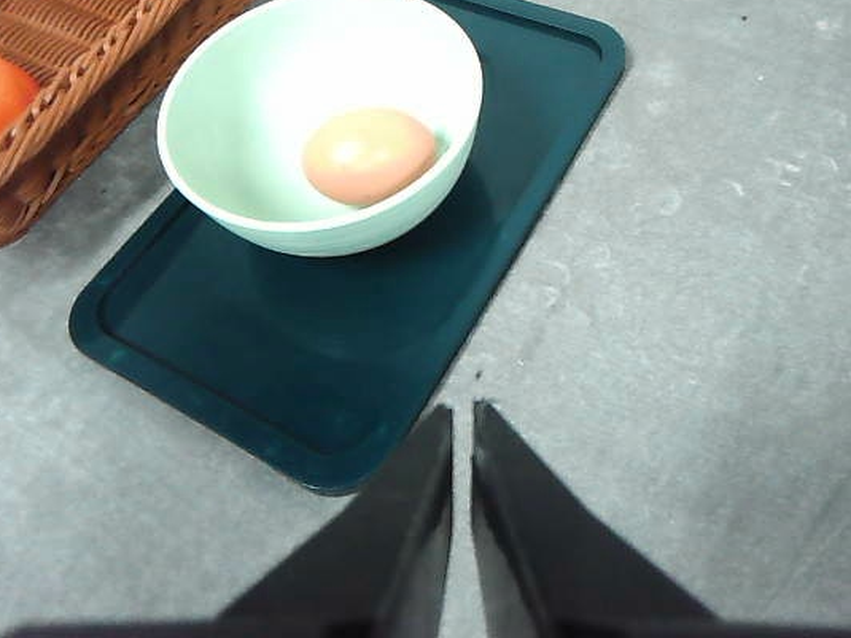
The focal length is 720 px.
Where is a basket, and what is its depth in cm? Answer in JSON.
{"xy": [102, 42], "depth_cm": 32.7}
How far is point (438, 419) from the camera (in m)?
0.12
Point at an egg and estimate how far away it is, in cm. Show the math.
Position in the image: (368, 153)
Opposite edges: (315, 187), (416, 120)
Span in pixels = √((416 - 315)² + (187 - 120)²) = 121 px
Real span ≈ 5.2 cm
Distance from the camera = focal length · real span / span in pixels = 720 · 5.2 / 121 = 30.9 cm
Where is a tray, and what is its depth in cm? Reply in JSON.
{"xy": [310, 360], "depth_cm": 29.9}
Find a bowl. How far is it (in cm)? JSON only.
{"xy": [322, 53], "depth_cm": 33.9}
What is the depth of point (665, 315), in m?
0.30
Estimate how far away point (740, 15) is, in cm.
38.2
